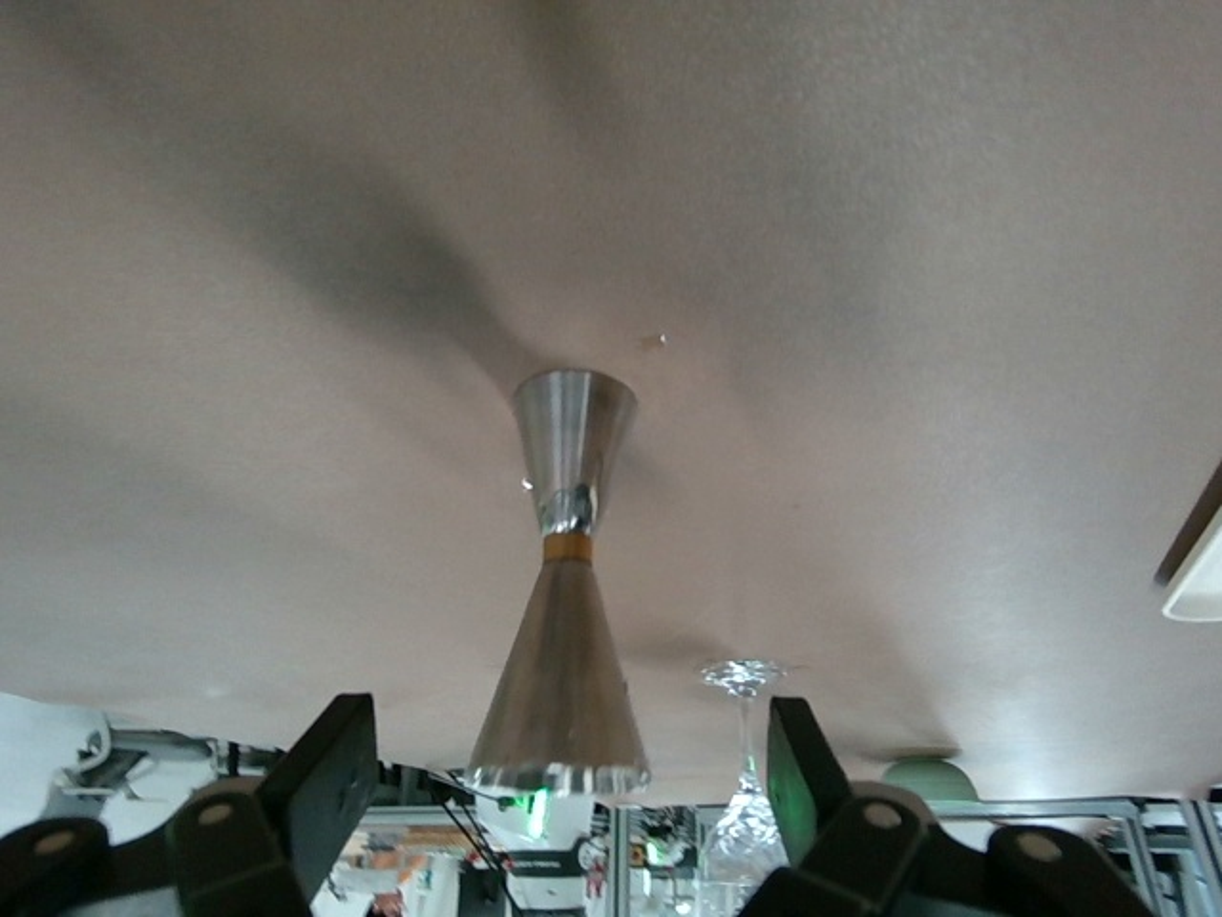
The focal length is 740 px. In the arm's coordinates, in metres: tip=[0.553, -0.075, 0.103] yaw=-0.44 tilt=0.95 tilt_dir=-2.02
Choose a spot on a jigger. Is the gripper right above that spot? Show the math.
Jigger: pixel (558, 612)
Going straight down, the gripper lands at: (570, 746)
Offset right in the image ≈ -0.005 m
Offset up in the image ≈ -0.018 m (measured in the arm's xy plane; from this camera angle, the point appears above the landing spot)
Image right, in the arm's axes = (cos(yaw), sin(yaw)) = (cos(-0.44), sin(-0.44)) = (0.905, -0.426)
Image up, in the arm's axes = (-sin(yaw), cos(yaw)) = (0.426, 0.905)
Move = offset right × image right + offset up × image up = -0.005 × (0.905, -0.426) + (-0.018) × (0.426, 0.905) = (-0.012, -0.014) m
New position = tip + move = (0.553, -0.075) + (-0.012, -0.014) = (0.541, -0.089) m
Distance to move = √((-0.012)² + (-0.014)²) = 0.018 m
Lined up (within 0.02 m)? 0.018 < 0.02, so yes
